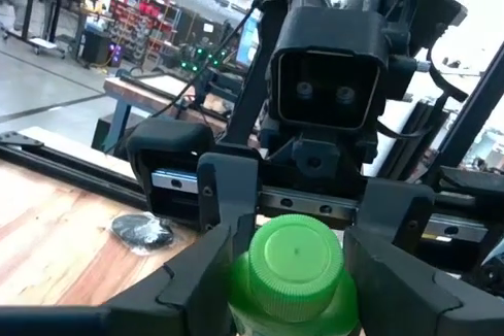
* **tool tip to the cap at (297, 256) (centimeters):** 2.9
